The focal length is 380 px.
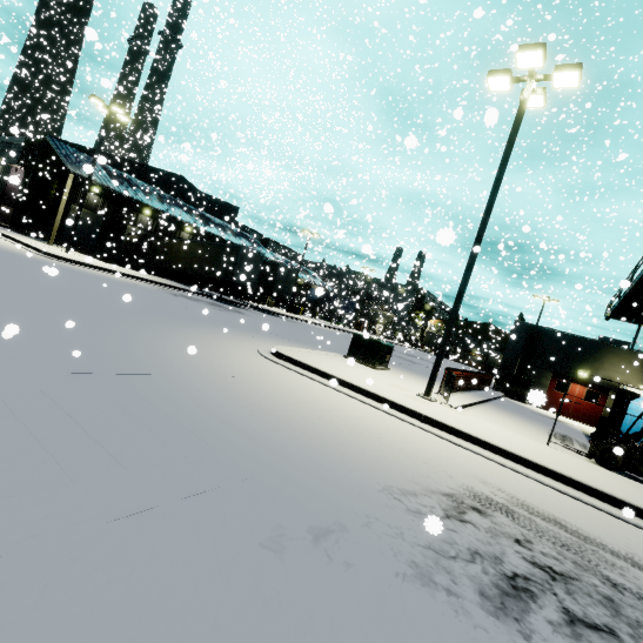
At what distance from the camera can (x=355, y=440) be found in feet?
19.9

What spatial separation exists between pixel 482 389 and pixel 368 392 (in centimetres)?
1467

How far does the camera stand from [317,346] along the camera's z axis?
63.2ft

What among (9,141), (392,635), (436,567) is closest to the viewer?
(392,635)

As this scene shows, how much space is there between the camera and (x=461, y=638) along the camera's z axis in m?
2.54

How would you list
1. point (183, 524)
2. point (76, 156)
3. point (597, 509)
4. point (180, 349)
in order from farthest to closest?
point (76, 156), point (180, 349), point (597, 509), point (183, 524)

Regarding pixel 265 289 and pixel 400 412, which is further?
pixel 265 289

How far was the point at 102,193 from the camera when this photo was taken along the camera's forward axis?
33.6 meters

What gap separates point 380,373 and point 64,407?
437 inches

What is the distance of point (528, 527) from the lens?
15.8 ft

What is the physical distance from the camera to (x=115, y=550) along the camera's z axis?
7.74 feet

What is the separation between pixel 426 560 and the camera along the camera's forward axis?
3.34 meters

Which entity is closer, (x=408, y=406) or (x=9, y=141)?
(x=408, y=406)

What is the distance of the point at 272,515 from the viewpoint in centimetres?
326

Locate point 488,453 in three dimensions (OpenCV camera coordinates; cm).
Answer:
(342, 271, 774)

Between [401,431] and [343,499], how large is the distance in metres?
3.81

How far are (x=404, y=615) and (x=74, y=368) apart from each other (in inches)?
195

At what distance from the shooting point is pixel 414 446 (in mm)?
6792

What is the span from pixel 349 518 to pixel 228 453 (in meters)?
1.47

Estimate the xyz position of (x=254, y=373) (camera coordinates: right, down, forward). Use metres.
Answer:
(-1.51, 1.18, 8.49)

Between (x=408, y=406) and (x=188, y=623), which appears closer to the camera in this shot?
(x=188, y=623)

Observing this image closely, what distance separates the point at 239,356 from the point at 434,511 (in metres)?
6.58

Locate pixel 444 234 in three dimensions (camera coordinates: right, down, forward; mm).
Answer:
(1128, -790, 3433)
